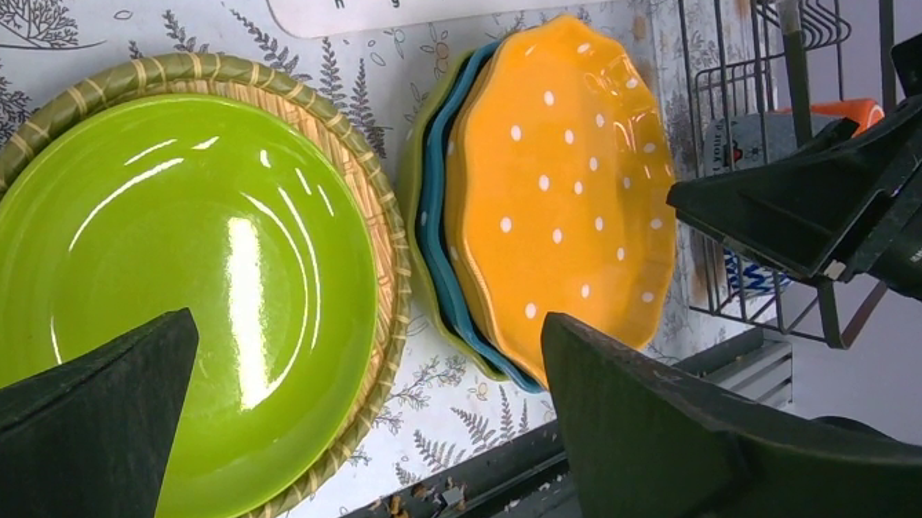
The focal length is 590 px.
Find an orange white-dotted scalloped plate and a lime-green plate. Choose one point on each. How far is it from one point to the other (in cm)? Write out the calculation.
Orange white-dotted scalloped plate: pixel (558, 222), depth ≈ 31.5 cm
Lime-green plate: pixel (182, 208), depth ≈ 21.2 cm
Difference in the image plane ≈ 16.7 cm
Depth difference = 31.5 − 21.2 = 10.3 cm
Distance = √(difference in the image plane² + depth difference²) = √(16.7² + 10.3²) = 19.6 cm
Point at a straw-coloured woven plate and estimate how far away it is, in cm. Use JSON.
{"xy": [239, 79], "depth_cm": 21.9}
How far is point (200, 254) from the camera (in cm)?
21.9
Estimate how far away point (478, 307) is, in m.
0.270
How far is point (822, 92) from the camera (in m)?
0.653
